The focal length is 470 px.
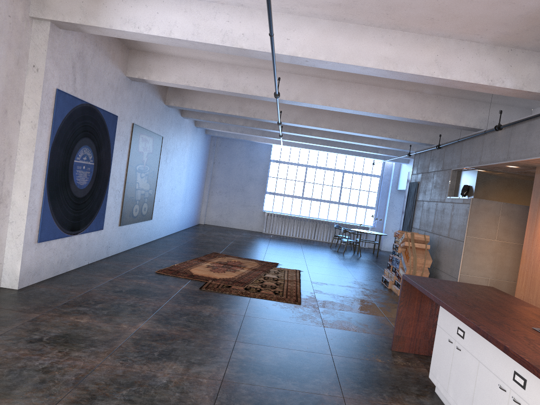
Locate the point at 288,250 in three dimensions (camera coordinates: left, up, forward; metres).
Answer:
(0.05, -1.16, 14.27)

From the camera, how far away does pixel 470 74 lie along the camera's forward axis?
5.91 meters

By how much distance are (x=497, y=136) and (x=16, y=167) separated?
283 inches

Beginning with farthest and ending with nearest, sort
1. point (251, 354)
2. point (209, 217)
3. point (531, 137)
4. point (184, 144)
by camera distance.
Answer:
1. point (209, 217)
2. point (184, 144)
3. point (531, 137)
4. point (251, 354)

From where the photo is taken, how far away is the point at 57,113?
253 inches

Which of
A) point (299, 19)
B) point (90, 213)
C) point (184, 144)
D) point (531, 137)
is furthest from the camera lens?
point (184, 144)

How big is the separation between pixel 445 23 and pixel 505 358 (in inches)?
153

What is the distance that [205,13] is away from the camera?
585 centimetres

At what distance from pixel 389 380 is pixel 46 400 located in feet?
10.3

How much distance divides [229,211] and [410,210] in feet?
29.1

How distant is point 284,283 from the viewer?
29.5 feet

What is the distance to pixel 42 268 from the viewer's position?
666 cm

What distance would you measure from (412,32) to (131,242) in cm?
746

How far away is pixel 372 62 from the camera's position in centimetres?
589

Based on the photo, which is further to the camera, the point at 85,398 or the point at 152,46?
the point at 152,46

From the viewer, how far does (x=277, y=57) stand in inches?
238

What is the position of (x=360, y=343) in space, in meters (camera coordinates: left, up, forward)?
(-0.90, -1.66, 5.93)

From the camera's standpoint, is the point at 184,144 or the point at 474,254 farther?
the point at 184,144

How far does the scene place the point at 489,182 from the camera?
8.61 m

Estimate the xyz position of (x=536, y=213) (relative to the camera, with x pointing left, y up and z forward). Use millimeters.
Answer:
(-3745, -17, 7104)

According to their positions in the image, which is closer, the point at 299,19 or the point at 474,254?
the point at 299,19

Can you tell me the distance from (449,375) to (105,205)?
22.1 ft

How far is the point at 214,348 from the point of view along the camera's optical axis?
4.98 metres
